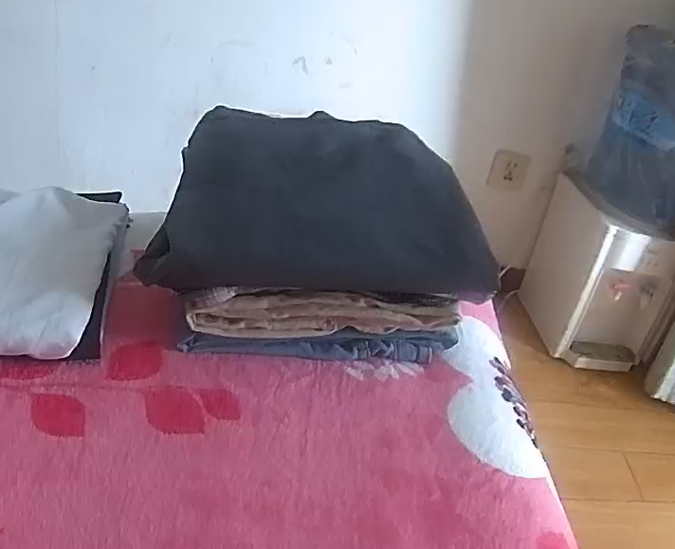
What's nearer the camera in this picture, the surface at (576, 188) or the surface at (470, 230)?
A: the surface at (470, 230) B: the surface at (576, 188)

A

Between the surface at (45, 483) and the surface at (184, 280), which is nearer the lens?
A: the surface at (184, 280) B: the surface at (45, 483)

B

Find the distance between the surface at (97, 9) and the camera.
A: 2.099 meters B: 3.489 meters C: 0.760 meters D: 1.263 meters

D

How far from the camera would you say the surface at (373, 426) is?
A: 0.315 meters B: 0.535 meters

B

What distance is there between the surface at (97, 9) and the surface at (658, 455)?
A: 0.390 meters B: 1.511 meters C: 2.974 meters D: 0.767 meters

B

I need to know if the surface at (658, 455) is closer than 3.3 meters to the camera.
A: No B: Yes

B

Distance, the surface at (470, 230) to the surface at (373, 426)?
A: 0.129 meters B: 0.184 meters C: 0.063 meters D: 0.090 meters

B

